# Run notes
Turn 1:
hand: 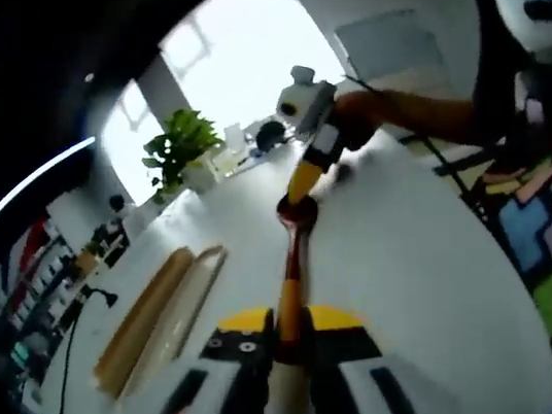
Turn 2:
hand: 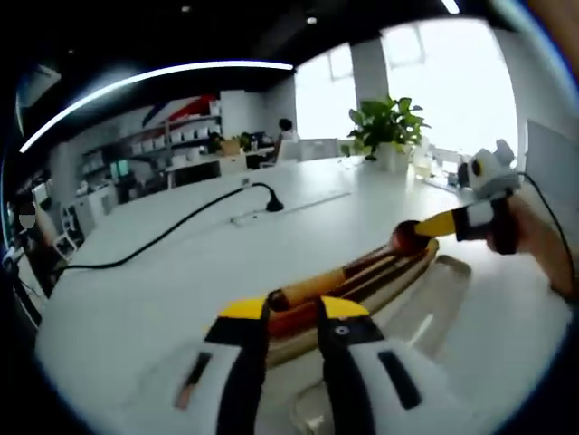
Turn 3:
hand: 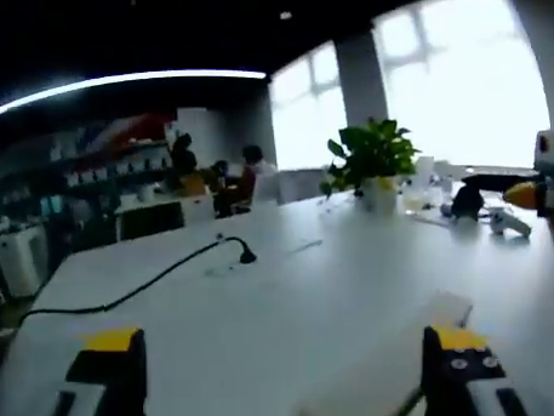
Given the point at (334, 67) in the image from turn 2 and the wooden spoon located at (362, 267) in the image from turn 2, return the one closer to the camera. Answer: The wooden spoon located at (362, 267) in the image from turn 2.
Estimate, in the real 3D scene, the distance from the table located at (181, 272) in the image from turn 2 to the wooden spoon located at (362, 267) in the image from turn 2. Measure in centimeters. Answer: About 21.3 cm.
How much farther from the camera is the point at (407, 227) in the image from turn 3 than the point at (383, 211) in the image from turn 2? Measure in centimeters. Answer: 31.8 cm.
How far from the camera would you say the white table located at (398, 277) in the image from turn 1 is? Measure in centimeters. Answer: About 10.3 cm.
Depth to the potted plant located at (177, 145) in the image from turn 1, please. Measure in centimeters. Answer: About 81.4 cm.
